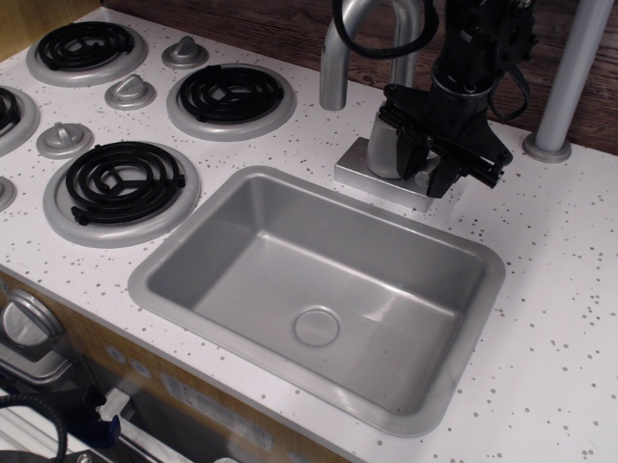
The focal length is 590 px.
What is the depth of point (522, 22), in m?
0.323
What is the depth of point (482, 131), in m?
0.404
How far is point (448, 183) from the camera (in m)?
0.424
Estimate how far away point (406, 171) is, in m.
0.451
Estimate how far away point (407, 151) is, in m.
0.432
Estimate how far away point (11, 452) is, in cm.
26.1
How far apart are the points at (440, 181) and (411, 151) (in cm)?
3.1
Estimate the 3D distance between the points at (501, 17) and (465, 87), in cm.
5.4
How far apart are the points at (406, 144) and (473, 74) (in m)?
0.087
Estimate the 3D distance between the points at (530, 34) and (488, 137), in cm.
7.9
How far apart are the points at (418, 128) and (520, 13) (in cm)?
12.4
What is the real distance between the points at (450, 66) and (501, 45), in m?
0.041
